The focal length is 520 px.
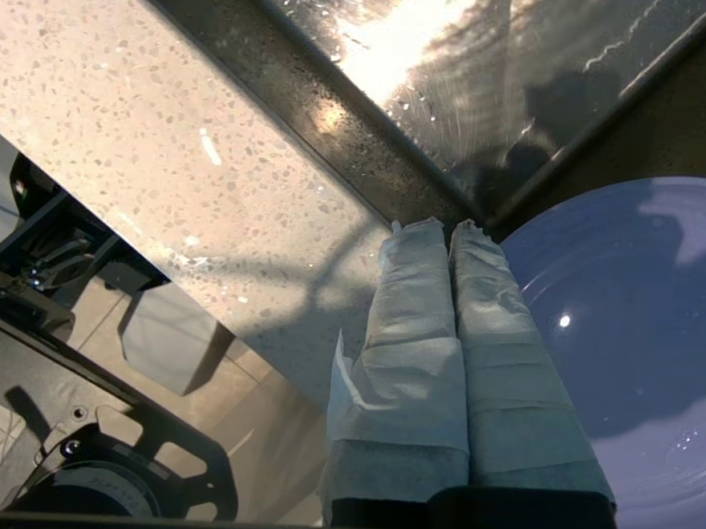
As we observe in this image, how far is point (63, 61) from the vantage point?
25.0 cm

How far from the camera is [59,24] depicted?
0.805 ft

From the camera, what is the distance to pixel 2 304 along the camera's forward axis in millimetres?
377

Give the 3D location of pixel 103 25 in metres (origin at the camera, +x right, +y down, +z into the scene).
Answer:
(-0.113, -0.108, 0.243)

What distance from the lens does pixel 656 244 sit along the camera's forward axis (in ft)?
0.723

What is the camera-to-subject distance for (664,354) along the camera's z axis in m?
0.236

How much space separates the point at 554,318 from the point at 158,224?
20.0 cm

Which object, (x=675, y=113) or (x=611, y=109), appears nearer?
(x=675, y=113)

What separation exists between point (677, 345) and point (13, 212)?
1060 millimetres

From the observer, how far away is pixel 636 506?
254 millimetres

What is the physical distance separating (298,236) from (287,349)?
0.062 metres

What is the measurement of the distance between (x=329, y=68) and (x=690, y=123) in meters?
0.279

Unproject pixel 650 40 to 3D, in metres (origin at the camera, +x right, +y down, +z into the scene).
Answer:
(0.242, -0.183, 0.403)

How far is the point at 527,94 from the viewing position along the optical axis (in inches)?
16.86

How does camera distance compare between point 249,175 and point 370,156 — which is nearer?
point 249,175

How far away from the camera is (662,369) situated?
0.238 meters

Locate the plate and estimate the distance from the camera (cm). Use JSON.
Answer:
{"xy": [689, 355], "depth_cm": 23.4}

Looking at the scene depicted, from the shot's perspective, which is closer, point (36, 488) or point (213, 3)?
point (36, 488)
